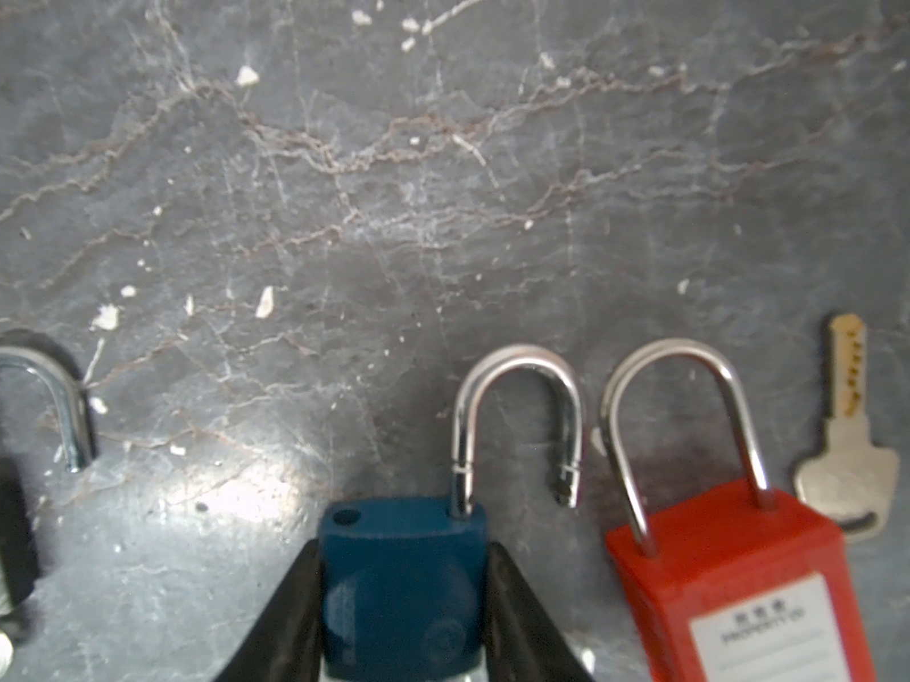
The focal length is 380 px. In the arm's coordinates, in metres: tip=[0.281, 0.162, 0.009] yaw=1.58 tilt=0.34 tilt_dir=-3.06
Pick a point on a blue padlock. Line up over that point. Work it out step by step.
Blue padlock: pixel (406, 590)
Spot straight below the gripper: (400, 559)
Gap right in the image ≈ 0.001 m
Gap up in the image ≈ 0.007 m, ignoring height (the point only appears below the landing spot because of the viewpoint)
Image right, in the arm's axes = (cos(yaw), sin(yaw)) = (cos(1.58), sin(1.58)) = (-0.009, 1.000)
Image up, in the arm's axes = (-sin(yaw), cos(yaw)) = (-1.000, -0.009)
Move = gap right × image right + gap up × image up = 0.001 × (-0.009, 1.000) + 0.007 × (-1.000, -0.009) = (-0.007, 0.001) m
Goal = tip + move = (0.281, 0.162) + (-0.007, 0.001) = (0.274, 0.163) m
Length of the move = √((-0.007)² + 0.001²) = 0.007 m
Lined up already (within 0.02 m)? 0.007 < 0.02, so yes
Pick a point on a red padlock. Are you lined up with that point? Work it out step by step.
Red padlock: pixel (733, 590)
Spot straight below the gripper: (400, 559)
Gap right in the image ≈ 0.066 m
Gap up in the image ≈ 0.006 m, ignoring height (the point only appears below the landing spot because of the viewpoint)
Image right, in the arm's axes = (cos(yaw), sin(yaw)) = (cos(1.58), sin(1.58)) = (-0.009, 1.000)
Image up, in the arm's axes = (-sin(yaw), cos(yaw)) = (-1.000, -0.009)
Move = gap right × image right + gap up × image up = 0.066 × (-0.009, 1.000) + 0.006 × (-1.000, -0.009) = (-0.007, 0.066) m
Goal = tip + move = (0.281, 0.162) + (-0.007, 0.066) = (0.274, 0.228) m
Length of the move = √((-0.007)² + 0.066²) = 0.066 m
Lined up (within 0.02 m)? 0.066 ≥ 0.02, so no
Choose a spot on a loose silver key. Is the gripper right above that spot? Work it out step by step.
Loose silver key: pixel (845, 449)
Spot straight below the gripper: (400, 559)
Gap right in the image ≈ 0.106 m
Gap up in the image ≈ 0.027 m
Image right, in the arm's axes = (cos(yaw), sin(yaw)) = (cos(1.58), sin(1.58)) = (-0.009, 1.000)
Image up, in the arm's axes = (-sin(yaw), cos(yaw)) = (-1.000, -0.009)
Move = gap right × image right + gap up × image up = 0.106 × (-0.009, 1.000) + 0.027 × (-1.000, -0.009) = (-0.028, 0.106) m
Goal = tip + move = (0.281, 0.162) + (-0.028, 0.106) = (0.253, 0.268) m
Length of the move = √((-0.028)² + 0.106²) = 0.110 m
Lined up (within 0.02 m)? 0.110 ≥ 0.02, so no
